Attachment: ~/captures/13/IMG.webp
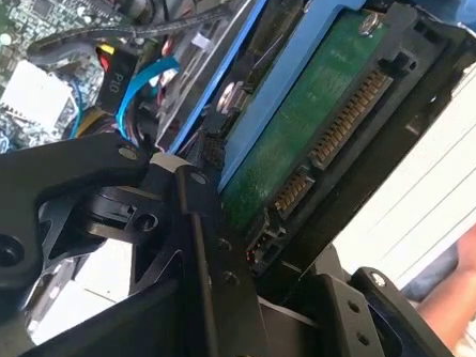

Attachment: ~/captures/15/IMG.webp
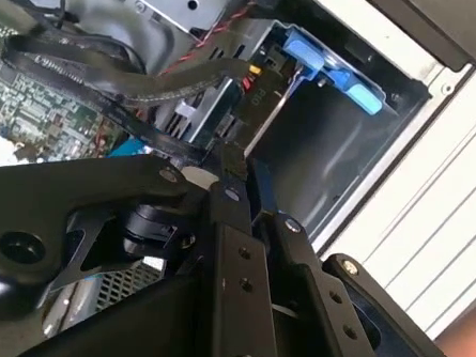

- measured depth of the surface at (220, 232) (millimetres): 96
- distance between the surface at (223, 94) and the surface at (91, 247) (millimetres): 100
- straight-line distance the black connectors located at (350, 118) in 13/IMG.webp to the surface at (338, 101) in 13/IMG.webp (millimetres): 5
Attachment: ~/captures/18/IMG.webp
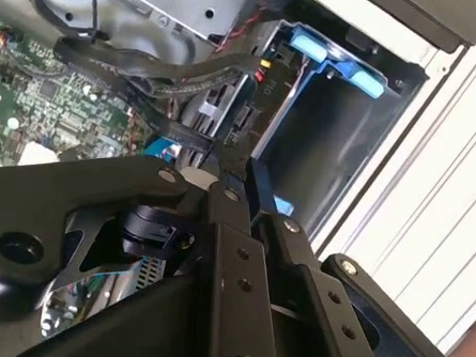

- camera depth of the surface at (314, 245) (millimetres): 211
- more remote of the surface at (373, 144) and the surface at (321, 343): surface at (373, 144)
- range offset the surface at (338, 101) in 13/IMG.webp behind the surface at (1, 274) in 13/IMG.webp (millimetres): 37
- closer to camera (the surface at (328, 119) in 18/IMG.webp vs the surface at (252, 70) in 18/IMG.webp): surface at (252, 70) in 18/IMG.webp
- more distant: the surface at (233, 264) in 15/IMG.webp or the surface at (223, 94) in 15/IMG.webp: surface at (223, 94) in 15/IMG.webp
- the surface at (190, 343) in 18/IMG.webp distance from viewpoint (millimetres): 73
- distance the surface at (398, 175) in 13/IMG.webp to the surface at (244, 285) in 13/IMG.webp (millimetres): 389
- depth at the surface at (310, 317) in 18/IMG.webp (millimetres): 87
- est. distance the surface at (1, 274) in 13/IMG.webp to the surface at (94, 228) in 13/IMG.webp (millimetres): 39
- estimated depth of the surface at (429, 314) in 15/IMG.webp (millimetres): 438
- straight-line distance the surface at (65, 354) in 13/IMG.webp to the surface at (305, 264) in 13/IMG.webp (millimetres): 65
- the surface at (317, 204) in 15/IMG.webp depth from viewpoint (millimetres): 209
